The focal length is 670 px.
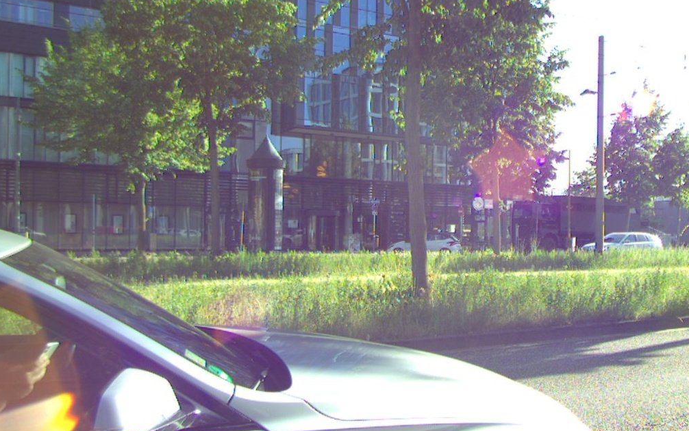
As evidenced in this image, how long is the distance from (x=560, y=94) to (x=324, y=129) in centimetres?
2621

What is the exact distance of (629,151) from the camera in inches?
1605

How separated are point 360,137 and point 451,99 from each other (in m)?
31.5

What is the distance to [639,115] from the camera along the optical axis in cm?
4182

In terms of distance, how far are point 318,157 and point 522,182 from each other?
65.9 feet

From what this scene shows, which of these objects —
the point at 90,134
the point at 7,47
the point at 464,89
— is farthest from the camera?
the point at 7,47

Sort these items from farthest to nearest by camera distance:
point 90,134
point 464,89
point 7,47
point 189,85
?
point 7,47, point 90,134, point 464,89, point 189,85

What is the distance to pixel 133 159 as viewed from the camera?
1160 inches

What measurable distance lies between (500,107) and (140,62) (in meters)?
11.9

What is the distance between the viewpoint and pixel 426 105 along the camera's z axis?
2311cm

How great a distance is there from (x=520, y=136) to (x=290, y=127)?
2652 cm

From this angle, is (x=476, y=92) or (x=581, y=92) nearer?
(x=476, y=92)

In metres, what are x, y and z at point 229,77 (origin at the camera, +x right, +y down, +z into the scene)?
(-3.21, -3.75, 19.45)

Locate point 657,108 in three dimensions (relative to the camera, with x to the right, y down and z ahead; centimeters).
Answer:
(2052, -676, 4252)

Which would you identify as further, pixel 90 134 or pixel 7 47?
pixel 7 47

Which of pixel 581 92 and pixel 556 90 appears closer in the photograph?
pixel 556 90

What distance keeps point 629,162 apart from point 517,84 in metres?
21.3

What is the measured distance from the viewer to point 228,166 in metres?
45.2

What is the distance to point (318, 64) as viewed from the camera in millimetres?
9092

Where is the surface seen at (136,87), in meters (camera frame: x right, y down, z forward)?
(-5.34, -3.18, 18.13)

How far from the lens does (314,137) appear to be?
5339 centimetres

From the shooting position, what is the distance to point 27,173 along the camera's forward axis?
40.6 m

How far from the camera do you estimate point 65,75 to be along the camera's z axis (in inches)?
1147
